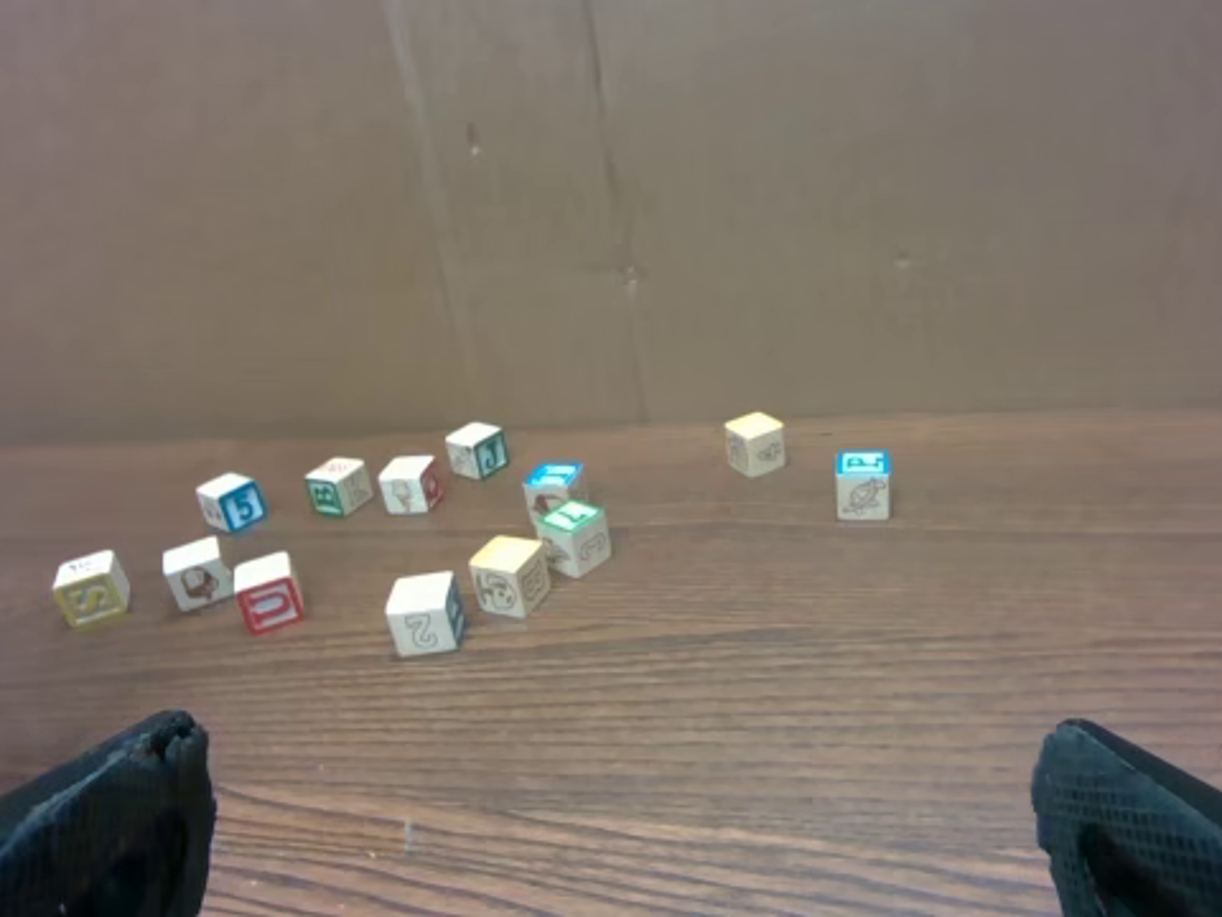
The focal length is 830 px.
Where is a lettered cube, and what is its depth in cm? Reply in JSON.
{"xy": [510, 561], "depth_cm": 43.5}
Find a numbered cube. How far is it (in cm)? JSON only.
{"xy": [426, 615], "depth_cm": 41.1}
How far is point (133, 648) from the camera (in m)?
0.465
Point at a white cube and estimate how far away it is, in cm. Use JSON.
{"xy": [194, 564], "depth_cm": 48.2}
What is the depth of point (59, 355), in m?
0.801
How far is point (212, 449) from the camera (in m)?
0.734
